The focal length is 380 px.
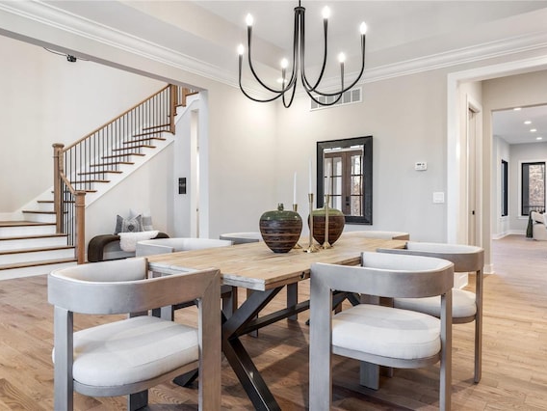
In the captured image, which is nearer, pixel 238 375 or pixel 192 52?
pixel 238 375

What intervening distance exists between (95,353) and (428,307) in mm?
1675

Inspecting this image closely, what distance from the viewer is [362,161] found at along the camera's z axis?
4715 millimetres

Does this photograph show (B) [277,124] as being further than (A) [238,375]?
Yes

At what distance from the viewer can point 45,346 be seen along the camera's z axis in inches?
107

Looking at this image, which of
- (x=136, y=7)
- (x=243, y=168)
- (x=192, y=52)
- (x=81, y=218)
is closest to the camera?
(x=136, y=7)

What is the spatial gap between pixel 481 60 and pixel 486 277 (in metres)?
2.88

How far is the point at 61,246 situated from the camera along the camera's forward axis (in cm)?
598

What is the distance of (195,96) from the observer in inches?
265

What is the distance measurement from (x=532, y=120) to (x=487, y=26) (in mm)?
6275

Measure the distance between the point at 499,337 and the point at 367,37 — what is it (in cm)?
314

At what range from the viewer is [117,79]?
831 cm

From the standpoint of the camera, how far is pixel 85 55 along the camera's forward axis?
10.8ft

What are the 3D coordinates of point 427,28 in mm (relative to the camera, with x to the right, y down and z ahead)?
(1517, -1745, 3740)

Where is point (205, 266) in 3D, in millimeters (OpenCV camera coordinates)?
(-318, 286, 1775)

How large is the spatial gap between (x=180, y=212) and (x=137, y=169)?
126 centimetres

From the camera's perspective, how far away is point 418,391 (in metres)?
2.08

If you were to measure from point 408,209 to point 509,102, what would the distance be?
7.27 ft

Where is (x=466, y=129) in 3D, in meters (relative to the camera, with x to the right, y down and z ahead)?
(2.25, -0.88, 4.41)

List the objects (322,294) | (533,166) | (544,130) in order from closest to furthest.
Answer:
(322,294)
(544,130)
(533,166)

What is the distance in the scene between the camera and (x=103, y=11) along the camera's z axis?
3027mm

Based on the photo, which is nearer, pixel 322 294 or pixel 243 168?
pixel 322 294

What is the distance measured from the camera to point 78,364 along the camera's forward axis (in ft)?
4.20
